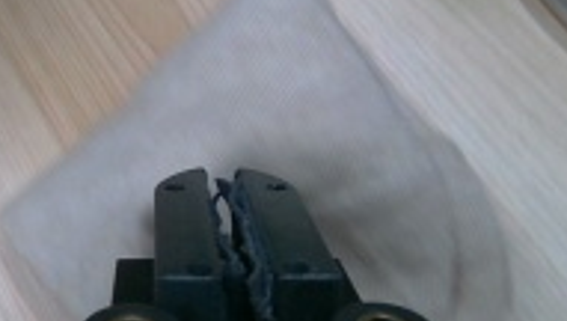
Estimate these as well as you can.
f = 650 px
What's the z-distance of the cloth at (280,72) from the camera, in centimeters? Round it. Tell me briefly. In camera coordinates, the cloth at (280,72) has a depth of 16 centimeters.
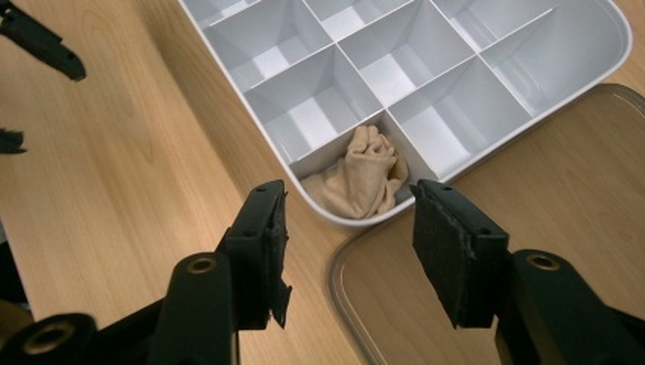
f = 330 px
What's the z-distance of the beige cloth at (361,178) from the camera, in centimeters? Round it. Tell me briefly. In camera coordinates, the beige cloth at (361,178) has a depth of 22 centimeters.
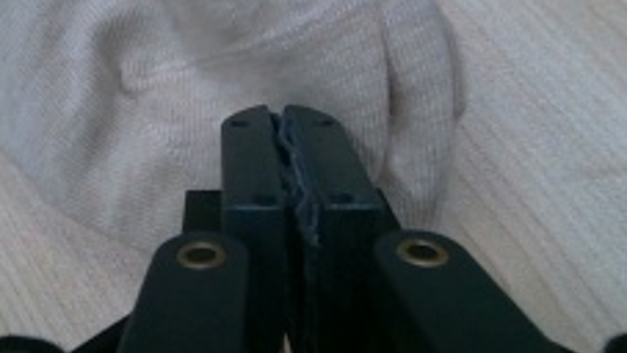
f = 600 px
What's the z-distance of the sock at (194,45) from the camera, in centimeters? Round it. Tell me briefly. In camera coordinates, the sock at (194,45) has a depth of 9 centimeters.
